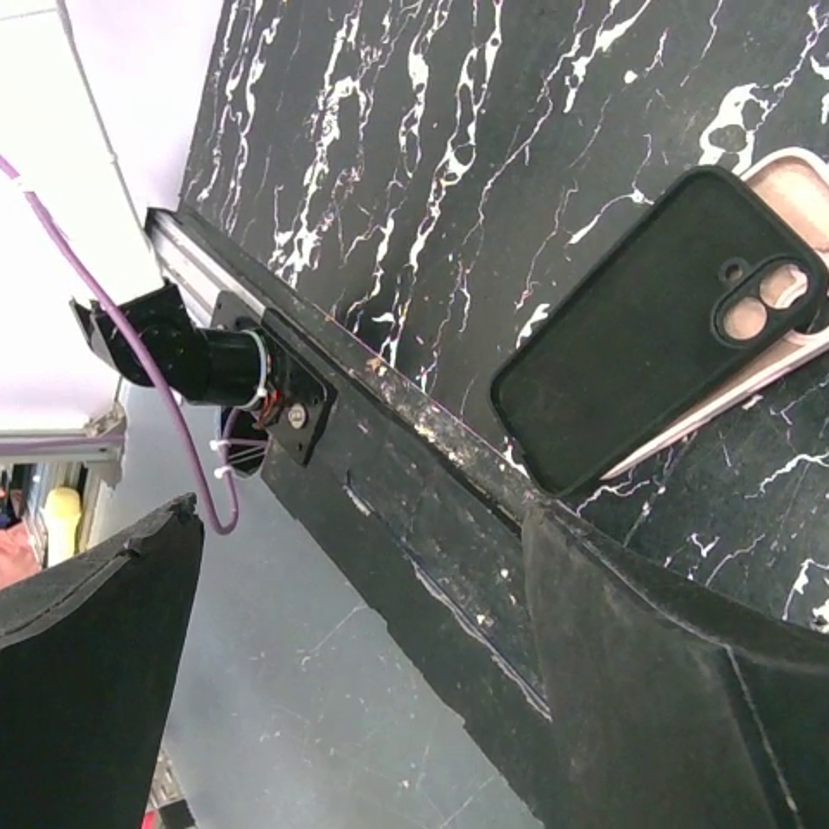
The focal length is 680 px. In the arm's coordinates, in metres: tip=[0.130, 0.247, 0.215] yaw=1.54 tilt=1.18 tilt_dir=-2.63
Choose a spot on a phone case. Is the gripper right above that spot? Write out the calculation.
Phone case: at (670, 311)
Where the gripper would land: (751, 485)
Gap right in the image ~ -0.023 m
Gap up in the image ~ 0.073 m
Image right, in the arm's axes = (cos(yaw), sin(yaw)) = (cos(1.54), sin(1.54)) = (0.031, 1.000)
Image up, in the arm's axes = (-sin(yaw), cos(yaw)) = (-1.000, 0.031)
Move = gap right * image right + gap up * image up = -0.023 * (0.031, 1.000) + 0.073 * (-1.000, 0.031) = (-0.074, -0.021) m
Goal = tip + move = (0.130, 0.247) + (-0.074, -0.021) = (0.056, 0.226) m
Length of the move = sqrt((-0.074)**2 + (-0.021)**2) = 0.077 m
Lined up (within 0.02 m)? 0.077 >= 0.02, so no
